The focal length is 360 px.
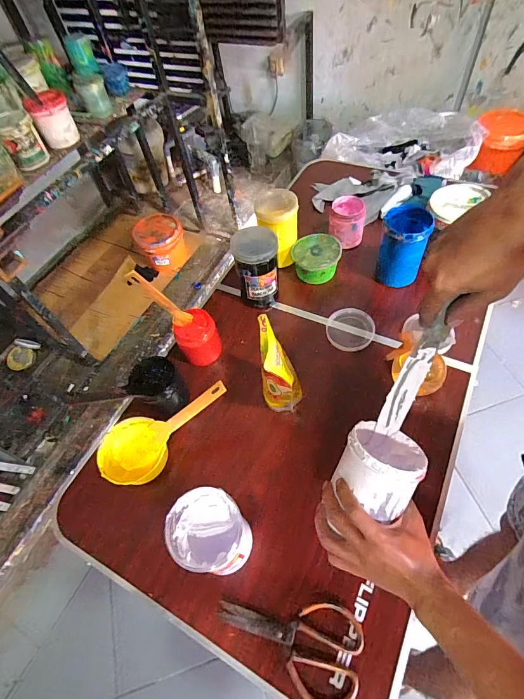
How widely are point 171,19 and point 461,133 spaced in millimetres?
1133

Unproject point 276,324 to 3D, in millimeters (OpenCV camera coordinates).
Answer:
(32, -55, 801)

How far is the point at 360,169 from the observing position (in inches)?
41.51

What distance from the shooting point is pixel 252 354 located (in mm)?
790

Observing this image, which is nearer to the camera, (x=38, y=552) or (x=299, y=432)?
(x=299, y=432)

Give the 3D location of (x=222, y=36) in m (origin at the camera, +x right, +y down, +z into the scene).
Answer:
(-0.169, -1.359, 1.571)

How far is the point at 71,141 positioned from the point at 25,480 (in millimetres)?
1140

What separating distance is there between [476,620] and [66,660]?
1.269 meters

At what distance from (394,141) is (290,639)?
69.62 inches

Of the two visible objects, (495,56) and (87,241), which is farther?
(87,241)

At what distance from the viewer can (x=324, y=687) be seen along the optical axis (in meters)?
0.471

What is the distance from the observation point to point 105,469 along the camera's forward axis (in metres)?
0.599

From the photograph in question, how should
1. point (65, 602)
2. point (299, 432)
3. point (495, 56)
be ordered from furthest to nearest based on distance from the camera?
1. point (495, 56)
2. point (65, 602)
3. point (299, 432)

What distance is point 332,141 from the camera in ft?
5.054

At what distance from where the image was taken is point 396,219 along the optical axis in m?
0.747

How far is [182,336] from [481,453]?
1.181 meters

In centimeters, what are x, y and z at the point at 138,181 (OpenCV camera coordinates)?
(-63.3, -86.1, 185.7)

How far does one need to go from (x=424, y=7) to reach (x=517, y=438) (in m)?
1.733

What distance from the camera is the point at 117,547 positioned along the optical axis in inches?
22.74

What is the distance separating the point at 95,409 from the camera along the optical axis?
4.617 ft

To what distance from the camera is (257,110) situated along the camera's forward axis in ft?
7.179

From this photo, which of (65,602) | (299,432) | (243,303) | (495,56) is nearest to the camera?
(299,432)

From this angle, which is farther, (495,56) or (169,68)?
(495,56)
